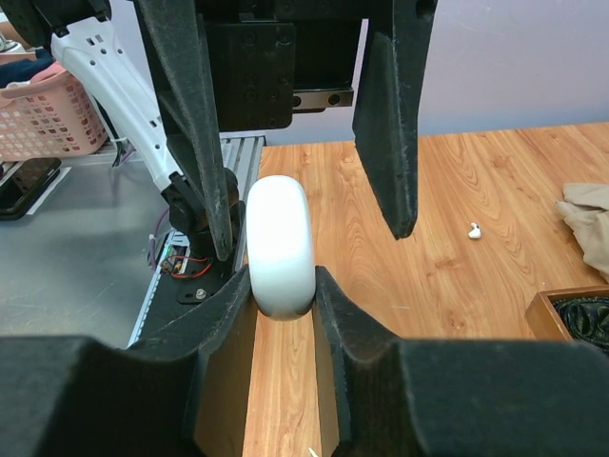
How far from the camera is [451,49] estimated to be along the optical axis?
64.3 centimetres

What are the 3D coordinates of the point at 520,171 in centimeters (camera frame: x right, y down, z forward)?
(37.0, -9.2, 62.2)

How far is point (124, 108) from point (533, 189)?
1.969ft

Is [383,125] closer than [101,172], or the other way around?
[383,125]

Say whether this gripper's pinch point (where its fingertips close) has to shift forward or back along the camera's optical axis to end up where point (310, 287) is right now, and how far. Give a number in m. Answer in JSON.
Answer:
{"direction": "back", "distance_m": 0.036}

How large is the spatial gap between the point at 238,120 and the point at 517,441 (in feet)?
0.54

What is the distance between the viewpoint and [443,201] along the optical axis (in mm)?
589

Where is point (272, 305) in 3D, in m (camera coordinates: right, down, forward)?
(-0.009, 0.024, 0.112)

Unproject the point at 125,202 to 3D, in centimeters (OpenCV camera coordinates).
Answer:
(-31.7, -4.3, 66.2)

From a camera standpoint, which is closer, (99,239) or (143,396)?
(143,396)

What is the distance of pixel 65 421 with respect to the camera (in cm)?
3.2

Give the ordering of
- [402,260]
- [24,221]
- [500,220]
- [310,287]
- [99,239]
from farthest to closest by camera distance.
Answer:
[24,221] → [99,239] → [500,220] → [402,260] → [310,287]

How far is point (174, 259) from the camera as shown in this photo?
0.55 m

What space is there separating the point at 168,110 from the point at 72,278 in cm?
49.7

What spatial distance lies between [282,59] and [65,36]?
351 millimetres

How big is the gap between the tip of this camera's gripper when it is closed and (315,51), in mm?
99

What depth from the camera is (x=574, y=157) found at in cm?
63.5

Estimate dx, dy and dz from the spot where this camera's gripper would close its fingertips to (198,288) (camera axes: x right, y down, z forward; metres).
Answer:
(-0.135, 0.065, 0.356)

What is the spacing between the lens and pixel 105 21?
0.41m

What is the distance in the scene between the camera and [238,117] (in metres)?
0.17

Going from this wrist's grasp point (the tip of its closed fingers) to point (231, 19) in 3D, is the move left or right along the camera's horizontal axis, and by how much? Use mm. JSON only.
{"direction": "left", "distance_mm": 21}

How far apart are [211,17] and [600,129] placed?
813 millimetres

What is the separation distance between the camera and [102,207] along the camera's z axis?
65.9cm

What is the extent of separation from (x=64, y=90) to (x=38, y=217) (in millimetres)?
242

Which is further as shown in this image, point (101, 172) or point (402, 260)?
point (101, 172)

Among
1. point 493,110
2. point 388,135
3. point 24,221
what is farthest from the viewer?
point 493,110

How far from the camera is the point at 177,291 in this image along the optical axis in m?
0.51
